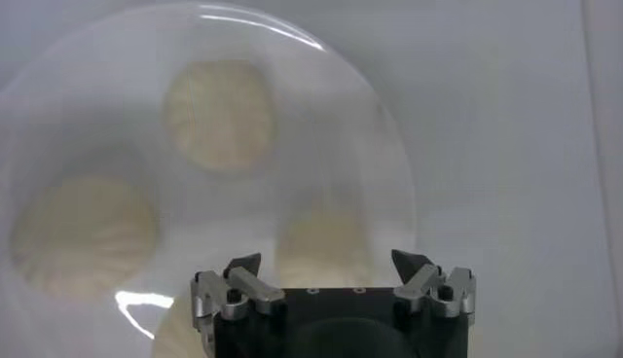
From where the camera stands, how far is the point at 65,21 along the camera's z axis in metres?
0.23

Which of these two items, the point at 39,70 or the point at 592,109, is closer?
the point at 39,70

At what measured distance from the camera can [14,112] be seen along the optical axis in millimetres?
205

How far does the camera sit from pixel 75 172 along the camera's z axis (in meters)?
0.22

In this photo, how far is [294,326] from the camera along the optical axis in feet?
0.45

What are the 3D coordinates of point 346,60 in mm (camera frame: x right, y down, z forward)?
(28, -108, 278)

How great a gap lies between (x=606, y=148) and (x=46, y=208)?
52.3cm

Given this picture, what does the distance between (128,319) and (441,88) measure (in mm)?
327

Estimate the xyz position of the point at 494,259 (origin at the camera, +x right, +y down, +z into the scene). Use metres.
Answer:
(0.178, 0.073, 0.315)

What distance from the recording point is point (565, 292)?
1.116 ft

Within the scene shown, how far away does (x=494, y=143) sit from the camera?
314 millimetres

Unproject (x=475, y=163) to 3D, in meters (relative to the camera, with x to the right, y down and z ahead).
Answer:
(0.156, -0.020, 0.308)

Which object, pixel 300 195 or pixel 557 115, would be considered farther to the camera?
pixel 557 115

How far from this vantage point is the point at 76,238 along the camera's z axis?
8.84 inches

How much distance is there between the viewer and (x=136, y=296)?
23.7cm

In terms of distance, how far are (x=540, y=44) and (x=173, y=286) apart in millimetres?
414

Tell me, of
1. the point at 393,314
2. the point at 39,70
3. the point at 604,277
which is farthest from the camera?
the point at 604,277

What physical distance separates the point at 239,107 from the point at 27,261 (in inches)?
7.04

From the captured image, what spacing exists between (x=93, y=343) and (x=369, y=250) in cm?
21.8

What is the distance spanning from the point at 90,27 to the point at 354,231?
241 millimetres

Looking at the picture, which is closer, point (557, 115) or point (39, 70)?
point (39, 70)

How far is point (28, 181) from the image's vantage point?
0.696 ft

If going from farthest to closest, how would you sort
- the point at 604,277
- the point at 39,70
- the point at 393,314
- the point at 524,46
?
the point at 604,277, the point at 524,46, the point at 39,70, the point at 393,314
